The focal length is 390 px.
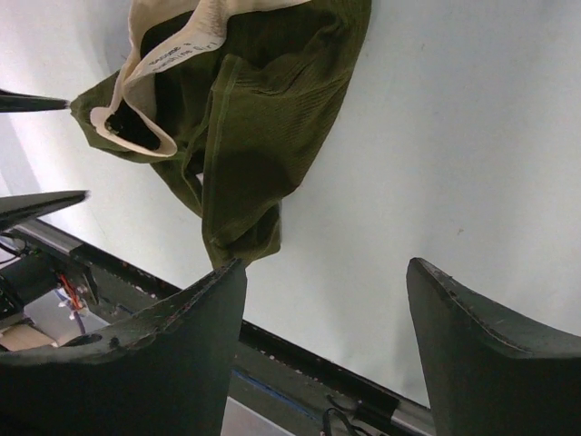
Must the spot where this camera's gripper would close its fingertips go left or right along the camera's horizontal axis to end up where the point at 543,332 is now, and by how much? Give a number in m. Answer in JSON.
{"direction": "right", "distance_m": 0.037}

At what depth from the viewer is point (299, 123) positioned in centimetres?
22.9

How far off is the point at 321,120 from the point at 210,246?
0.356ft

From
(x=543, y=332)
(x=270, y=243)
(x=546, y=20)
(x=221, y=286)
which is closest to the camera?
(x=543, y=332)

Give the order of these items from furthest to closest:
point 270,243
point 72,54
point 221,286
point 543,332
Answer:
1. point 72,54
2. point 270,243
3. point 221,286
4. point 543,332

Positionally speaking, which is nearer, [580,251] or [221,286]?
[221,286]

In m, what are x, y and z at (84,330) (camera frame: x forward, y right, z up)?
(0.687, -0.344, -0.189)

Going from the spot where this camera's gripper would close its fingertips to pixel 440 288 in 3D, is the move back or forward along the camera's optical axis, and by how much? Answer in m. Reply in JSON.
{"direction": "back", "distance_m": 0.044}

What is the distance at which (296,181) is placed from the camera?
0.267 m

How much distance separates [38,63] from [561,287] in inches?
18.59

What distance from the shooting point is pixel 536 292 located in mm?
211

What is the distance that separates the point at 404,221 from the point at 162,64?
177 mm

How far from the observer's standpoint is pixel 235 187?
0.840ft

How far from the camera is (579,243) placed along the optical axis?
0.186 meters

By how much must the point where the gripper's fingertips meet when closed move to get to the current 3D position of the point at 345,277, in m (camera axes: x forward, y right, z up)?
(0.145, 0.028, -0.027)

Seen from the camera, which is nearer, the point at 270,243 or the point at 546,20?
the point at 546,20

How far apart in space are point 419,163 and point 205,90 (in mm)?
152

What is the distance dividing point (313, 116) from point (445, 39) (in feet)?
0.261

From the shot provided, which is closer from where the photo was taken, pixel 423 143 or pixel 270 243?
pixel 423 143

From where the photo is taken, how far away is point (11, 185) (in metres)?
0.588

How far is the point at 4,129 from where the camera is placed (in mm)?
511

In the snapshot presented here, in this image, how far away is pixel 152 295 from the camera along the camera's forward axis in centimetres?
49.6

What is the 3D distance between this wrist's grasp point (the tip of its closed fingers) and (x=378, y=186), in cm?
10.7

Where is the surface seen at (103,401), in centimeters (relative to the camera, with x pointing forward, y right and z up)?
(5.9, -2.7, -2.7)

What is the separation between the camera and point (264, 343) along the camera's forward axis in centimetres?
41.1

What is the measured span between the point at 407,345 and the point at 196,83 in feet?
0.801

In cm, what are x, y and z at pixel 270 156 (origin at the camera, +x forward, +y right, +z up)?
(24.8, -1.2, 3.8)
